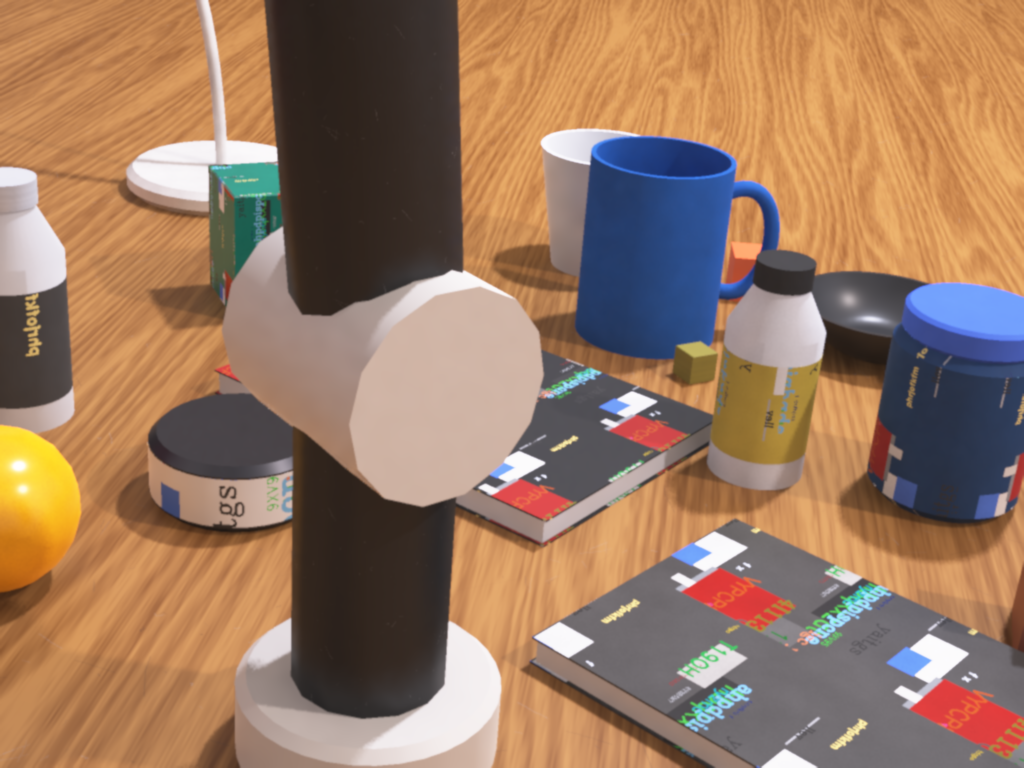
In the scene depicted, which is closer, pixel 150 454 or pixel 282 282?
pixel 282 282

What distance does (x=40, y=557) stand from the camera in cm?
62.7

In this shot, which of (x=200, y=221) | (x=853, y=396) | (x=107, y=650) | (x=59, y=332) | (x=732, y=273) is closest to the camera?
(x=107, y=650)

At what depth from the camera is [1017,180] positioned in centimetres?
132.6

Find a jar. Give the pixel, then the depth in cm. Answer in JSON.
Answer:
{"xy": [953, 405], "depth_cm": 72.9}

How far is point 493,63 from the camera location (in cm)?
158.8

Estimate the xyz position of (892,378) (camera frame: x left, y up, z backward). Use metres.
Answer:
(-0.190, 0.003, -0.755)

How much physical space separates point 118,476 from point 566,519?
0.222 meters

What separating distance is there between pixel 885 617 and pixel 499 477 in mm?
196

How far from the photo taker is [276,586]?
2.183 ft

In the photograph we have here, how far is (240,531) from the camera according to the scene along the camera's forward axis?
0.703m

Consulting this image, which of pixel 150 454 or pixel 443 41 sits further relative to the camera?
pixel 150 454

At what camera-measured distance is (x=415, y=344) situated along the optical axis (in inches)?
17.97

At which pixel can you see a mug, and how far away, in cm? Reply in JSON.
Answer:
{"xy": [659, 244], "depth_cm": 88.7}

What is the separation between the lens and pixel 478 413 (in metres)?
0.484

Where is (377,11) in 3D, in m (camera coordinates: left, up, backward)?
(0.037, 0.104, -0.421)

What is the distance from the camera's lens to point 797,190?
125.4 centimetres

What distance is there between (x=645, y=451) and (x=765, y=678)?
0.191 metres

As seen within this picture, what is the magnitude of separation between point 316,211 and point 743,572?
310 mm
